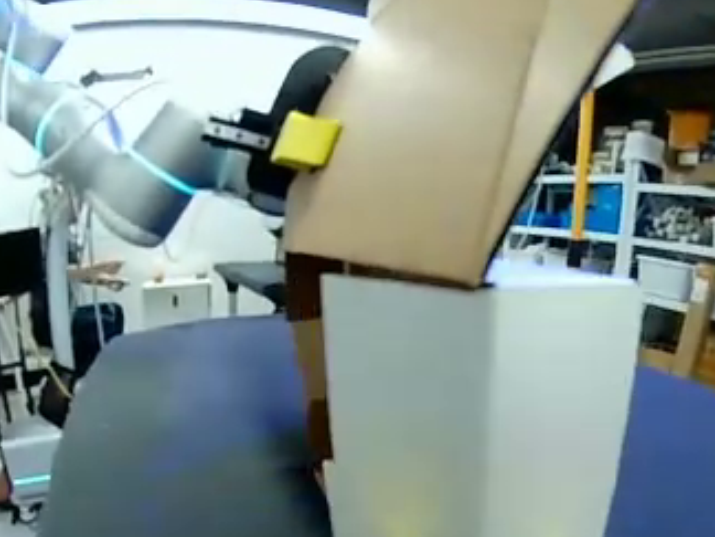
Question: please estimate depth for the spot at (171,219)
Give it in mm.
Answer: 477 mm

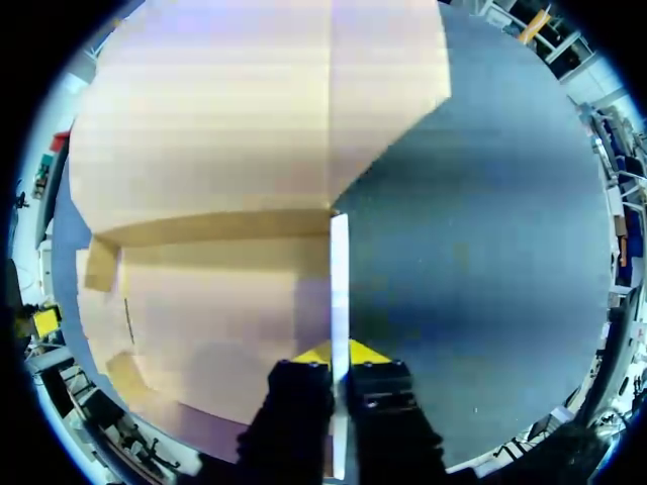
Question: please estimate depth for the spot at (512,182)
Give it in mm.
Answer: 116 mm

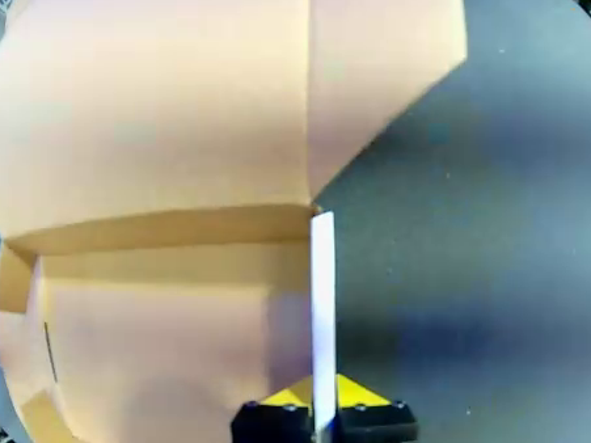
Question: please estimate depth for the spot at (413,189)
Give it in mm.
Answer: 116 mm

